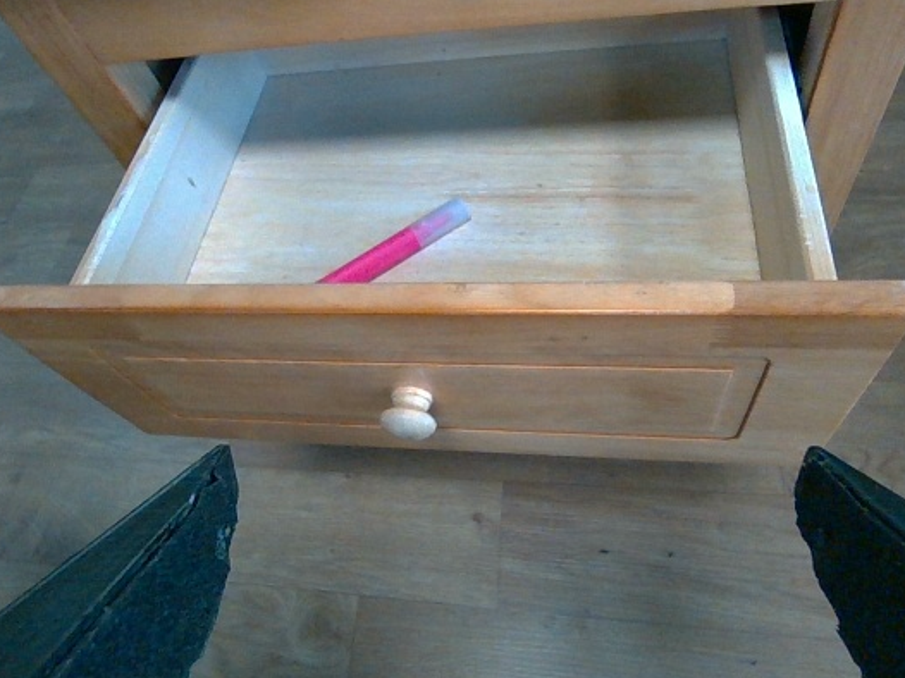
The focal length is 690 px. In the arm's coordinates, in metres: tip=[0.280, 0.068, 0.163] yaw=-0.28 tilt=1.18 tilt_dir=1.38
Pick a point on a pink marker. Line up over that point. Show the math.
Pink marker: pixel (394, 246)
Spot straight below the gripper: below the image
Gap right in the image: about -0.079 m
Gap up in the image: about 0.222 m
Image right, in the arm's axes = (cos(yaw), sin(yaw)) = (cos(-0.28), sin(-0.28)) = (0.961, -0.276)
Image up, in the arm's axes = (-sin(yaw), cos(yaw)) = (0.276, 0.961)
Move = gap right * image right + gap up * image up = -0.079 * (0.961, -0.276) + 0.222 * (0.276, 0.961) = (-0.015, 0.235) m
Target = tip + move = (0.280, 0.068) + (-0.015, 0.235) = (0.265, 0.303) m
Length of the move = sqrt((-0.015)^2 + 0.235^2) = 0.235 m
Lined up before the move (within 0.02 m)? 0.235 >= 0.02, so no
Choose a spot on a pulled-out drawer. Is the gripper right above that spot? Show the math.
Pulled-out drawer: pixel (446, 303)
Spot straight below the gripper: below the image
Gap right in the image: about -0.029 m
Gap up in the image: about 0.106 m
Image right, in the arm's axes = (cos(yaw), sin(yaw)) = (cos(-0.28), sin(-0.28)) = (0.961, -0.276)
Image up, in the arm's axes = (-sin(yaw), cos(yaw)) = (0.276, 0.961)
Move = gap right * image right + gap up * image up = -0.029 * (0.961, -0.276) + 0.106 * (0.276, 0.961) = (0.001, 0.110) m
Target = tip + move = (0.280, 0.068) + (0.001, 0.110) = (0.281, 0.178) m
Length of the move = sqrt(0.001^2 + 0.110^2) = 0.110 m
Lined up (within 0.02 m)? 0.110 >= 0.02, so no
